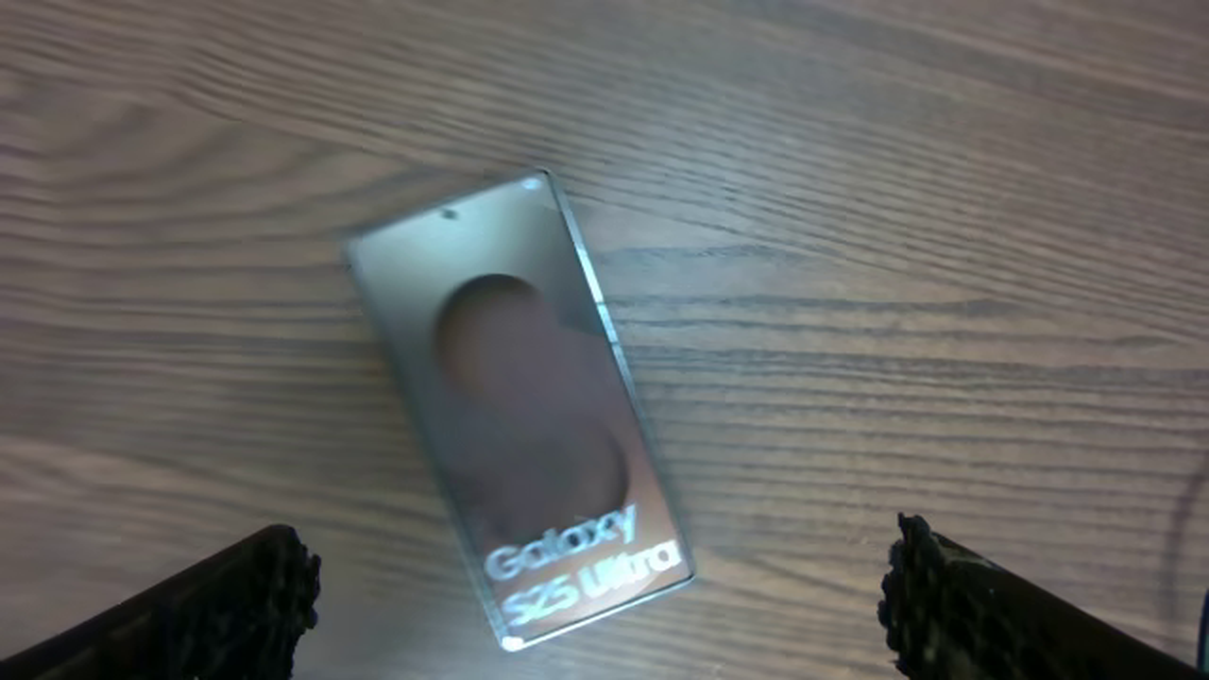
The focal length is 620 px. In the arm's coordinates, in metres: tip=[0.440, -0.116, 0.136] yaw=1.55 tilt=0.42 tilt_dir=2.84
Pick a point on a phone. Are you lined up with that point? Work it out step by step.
Phone: at (473, 272)
Spot straight below the gripper: (558, 414)
Offset right in the picture ≈ -0.030 m
Offset up in the picture ≈ 0.050 m
Picture right, in the arm's axes = (cos(yaw), sin(yaw)) = (cos(1.55), sin(1.55)) = (0.021, 1.000)
Picture up, in the arm's axes = (-sin(yaw), cos(yaw)) = (-1.000, 0.021)
Move = offset right * picture right + offset up * picture up = -0.030 * (0.021, 1.000) + 0.050 * (-1.000, 0.021) = (-0.051, -0.029) m
New position = tip + move = (0.440, -0.116) + (-0.051, -0.029) = (0.389, -0.145) m
Distance to move = sqrt((-0.051)^2 + (-0.029)^2) = 0.059 m
Lined up (within 0.02 m)? 0.059 >= 0.02, so no
